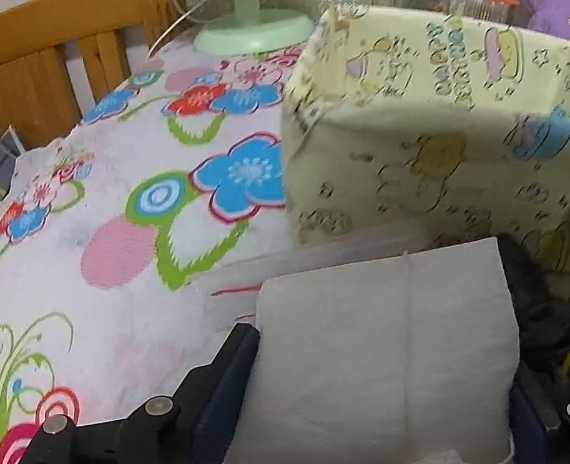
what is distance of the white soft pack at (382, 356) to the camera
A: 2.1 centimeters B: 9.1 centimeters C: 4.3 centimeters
B: 9.1 centimeters
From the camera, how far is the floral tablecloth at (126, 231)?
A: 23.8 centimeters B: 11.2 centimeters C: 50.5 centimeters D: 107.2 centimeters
A: 23.8 centimeters
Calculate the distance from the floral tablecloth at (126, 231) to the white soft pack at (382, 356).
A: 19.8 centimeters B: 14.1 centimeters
A: 19.8 centimeters
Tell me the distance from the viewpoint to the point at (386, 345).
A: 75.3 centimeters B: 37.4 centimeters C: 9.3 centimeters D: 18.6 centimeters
C: 9.3 centimeters
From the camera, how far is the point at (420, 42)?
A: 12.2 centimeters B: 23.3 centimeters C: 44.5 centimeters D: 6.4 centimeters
B: 23.3 centimeters
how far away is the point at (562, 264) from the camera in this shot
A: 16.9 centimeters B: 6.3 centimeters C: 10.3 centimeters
A: 16.9 centimeters
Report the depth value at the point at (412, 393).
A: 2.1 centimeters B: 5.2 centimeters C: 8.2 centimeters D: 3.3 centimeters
C: 8.2 centimeters
